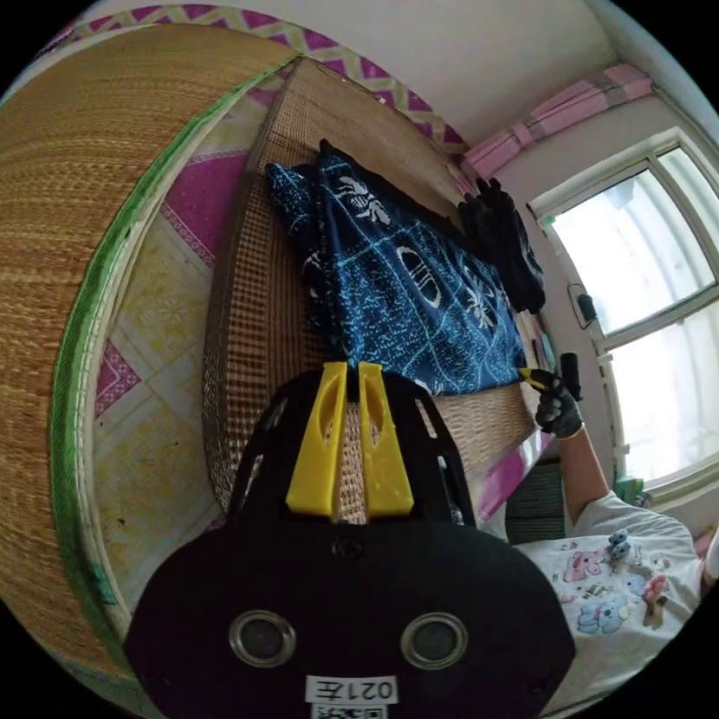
Find a blue patterned garment and give the pixel.
405,284
Could you work out the distance between the spot at 494,491 and the spot at 343,262 (millimeters)?
380 mm
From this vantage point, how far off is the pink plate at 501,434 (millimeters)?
pink plate not found
Between the spot at 568,268 and the spot at 515,216, which is nearer the lens?
the spot at 515,216
Please estimate how far the woven rattan mat at 275,284 lies from the spot at 217,257. Use millimeters.
54 mm
